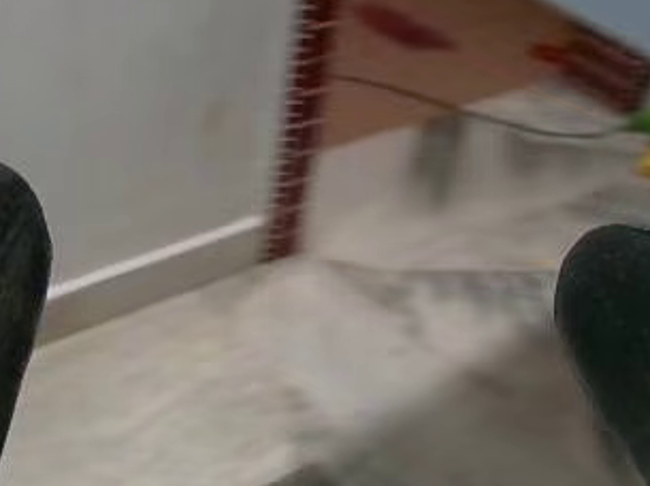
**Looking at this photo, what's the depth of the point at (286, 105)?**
approximately 114.3cm

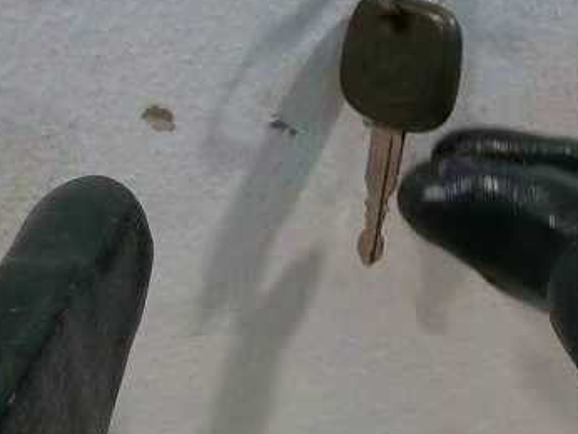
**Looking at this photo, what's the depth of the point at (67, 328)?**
approximately 7.0cm

